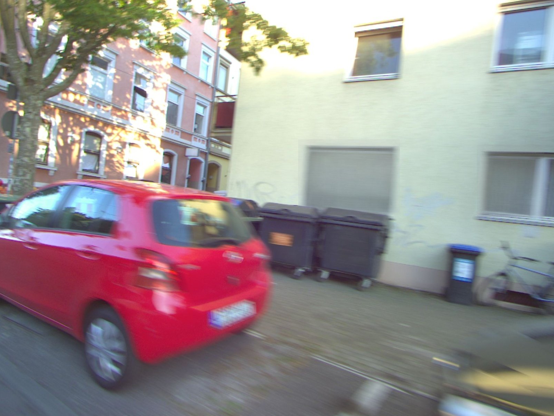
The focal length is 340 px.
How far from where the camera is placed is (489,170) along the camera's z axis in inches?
273

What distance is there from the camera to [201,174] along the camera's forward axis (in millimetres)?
25188

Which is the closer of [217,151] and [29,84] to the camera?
[29,84]

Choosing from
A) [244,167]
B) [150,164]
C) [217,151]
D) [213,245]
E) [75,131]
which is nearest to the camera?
[213,245]

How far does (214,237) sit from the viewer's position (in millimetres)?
3399

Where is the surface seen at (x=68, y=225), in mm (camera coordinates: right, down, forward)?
(-1870, 150, 3068)

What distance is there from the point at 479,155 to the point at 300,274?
4.17 metres

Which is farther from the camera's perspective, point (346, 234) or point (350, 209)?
point (350, 209)

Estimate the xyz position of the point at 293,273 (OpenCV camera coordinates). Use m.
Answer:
(0.36, 1.39, 7.56)

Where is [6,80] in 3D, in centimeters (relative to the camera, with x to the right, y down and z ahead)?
(-576, -261, 736)

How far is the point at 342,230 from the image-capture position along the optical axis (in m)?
6.63

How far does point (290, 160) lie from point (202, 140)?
17576mm

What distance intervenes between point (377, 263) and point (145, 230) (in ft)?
16.1

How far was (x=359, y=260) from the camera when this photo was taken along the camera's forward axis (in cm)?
644

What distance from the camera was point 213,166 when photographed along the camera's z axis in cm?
2702

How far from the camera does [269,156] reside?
29.0 feet

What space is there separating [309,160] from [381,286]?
328cm

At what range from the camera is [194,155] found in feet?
75.5

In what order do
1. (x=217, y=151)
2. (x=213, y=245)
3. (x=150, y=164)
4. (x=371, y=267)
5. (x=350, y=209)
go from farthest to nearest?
(x=217, y=151) > (x=150, y=164) > (x=350, y=209) > (x=371, y=267) > (x=213, y=245)

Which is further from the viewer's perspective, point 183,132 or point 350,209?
point 183,132

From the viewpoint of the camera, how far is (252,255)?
316 centimetres

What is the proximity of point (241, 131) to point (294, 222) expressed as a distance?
3.68m

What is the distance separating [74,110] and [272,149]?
1300cm
